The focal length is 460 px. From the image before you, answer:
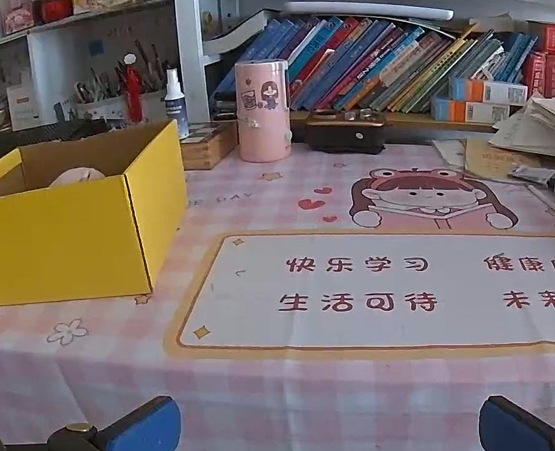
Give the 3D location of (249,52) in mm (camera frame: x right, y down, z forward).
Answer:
(-60, -338, 867)

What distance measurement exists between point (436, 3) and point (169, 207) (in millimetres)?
702

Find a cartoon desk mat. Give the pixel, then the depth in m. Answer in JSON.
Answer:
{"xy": [425, 293], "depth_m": 0.387}

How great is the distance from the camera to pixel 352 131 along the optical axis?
74.3 cm

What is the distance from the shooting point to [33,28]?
87.2 centimetres

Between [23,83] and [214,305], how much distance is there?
97.8 centimetres

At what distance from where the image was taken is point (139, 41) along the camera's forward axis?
101.5 cm

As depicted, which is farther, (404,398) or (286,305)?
(286,305)

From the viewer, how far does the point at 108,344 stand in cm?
35.8

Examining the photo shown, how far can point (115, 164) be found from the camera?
57.3 centimetres

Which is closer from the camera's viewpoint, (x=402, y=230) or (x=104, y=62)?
(x=402, y=230)

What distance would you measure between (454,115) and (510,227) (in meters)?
0.369

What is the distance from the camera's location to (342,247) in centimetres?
47.1

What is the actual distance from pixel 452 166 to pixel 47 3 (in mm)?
879

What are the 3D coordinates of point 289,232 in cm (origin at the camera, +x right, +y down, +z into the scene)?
(1.3, 0.8, 50.8)

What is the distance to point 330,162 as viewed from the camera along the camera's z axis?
0.719m

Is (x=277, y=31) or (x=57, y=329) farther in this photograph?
(x=277, y=31)

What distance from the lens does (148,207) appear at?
428mm
